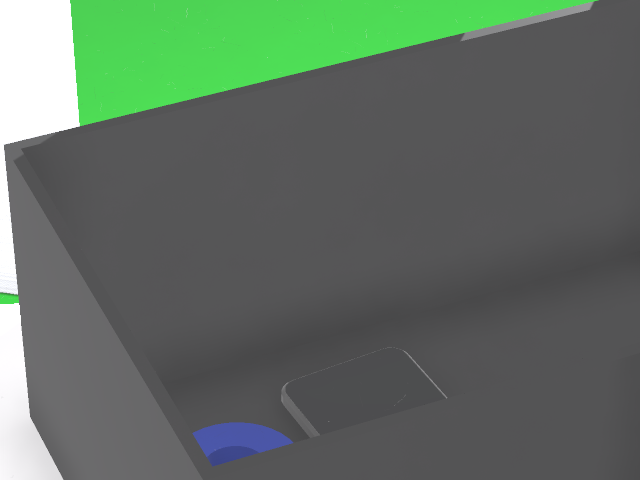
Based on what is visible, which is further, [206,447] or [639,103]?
[639,103]

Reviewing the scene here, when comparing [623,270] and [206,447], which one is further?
[623,270]

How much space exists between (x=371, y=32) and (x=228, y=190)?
1.852 meters

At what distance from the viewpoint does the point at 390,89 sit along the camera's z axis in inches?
51.67

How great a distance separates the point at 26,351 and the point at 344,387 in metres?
0.164

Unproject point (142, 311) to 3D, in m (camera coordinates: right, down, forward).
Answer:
(-0.090, 0.036, 1.327)

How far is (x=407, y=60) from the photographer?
1.306 m

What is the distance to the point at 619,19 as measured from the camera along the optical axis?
1.348 meters

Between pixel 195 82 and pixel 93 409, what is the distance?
6.138ft

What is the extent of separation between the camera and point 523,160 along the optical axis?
137.6 cm

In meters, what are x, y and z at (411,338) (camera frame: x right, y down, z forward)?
(0.049, 0.052, 1.389)

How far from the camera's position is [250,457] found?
3.486 feet

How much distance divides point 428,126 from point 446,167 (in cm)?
3.1

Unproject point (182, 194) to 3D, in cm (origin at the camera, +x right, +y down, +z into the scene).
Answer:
(-6.8, -2.3, 129.6)

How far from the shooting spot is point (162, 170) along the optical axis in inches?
50.48

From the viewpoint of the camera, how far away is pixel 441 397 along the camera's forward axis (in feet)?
4.388

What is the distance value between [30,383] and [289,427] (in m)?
0.133

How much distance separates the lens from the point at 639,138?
140.1cm

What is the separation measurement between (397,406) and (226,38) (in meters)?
1.836

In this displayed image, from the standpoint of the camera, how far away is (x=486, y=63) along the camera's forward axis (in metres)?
1.328
